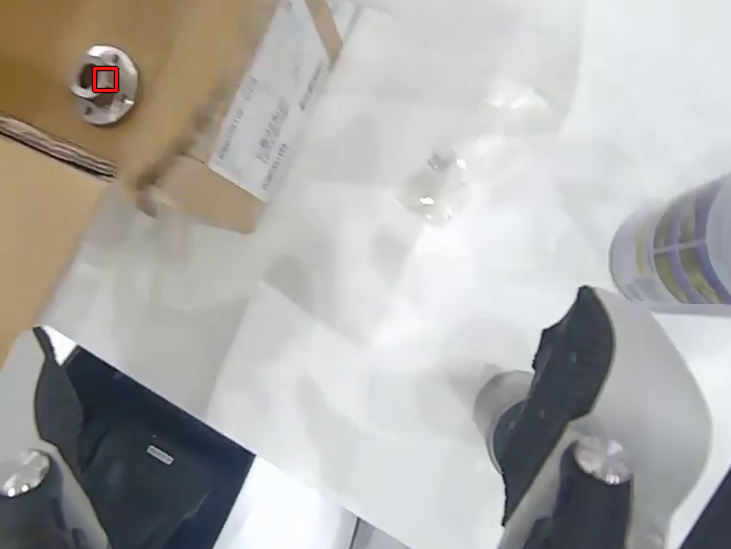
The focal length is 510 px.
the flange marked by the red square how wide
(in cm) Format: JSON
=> {"answer_cm": 5}
